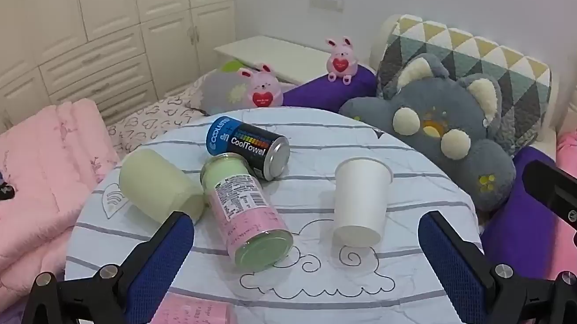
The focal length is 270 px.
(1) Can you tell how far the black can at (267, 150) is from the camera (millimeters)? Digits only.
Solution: 345
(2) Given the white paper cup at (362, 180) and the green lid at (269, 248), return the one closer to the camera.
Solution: green lid
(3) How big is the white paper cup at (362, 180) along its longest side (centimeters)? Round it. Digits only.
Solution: 10
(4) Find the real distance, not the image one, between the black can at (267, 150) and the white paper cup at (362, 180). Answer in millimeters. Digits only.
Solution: 127
